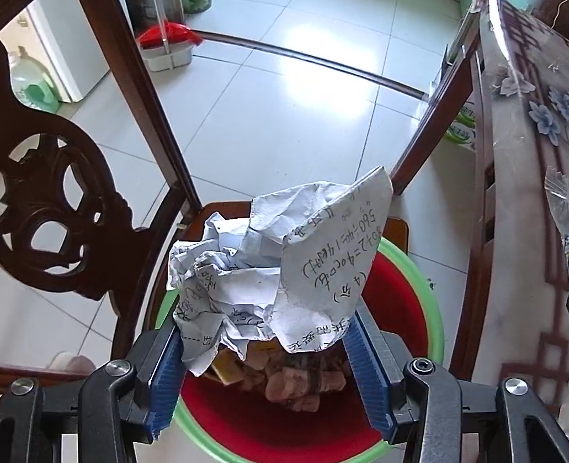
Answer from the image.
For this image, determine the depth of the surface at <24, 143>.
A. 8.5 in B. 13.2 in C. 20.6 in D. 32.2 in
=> A.
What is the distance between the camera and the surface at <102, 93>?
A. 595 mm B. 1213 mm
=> B.
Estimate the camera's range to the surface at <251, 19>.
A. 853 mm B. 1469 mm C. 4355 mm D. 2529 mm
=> B.
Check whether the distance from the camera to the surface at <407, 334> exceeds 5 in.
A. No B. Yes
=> B.
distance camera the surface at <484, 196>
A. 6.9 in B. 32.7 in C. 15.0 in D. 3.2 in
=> C.
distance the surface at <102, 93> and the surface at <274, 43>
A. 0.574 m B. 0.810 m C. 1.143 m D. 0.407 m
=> B.
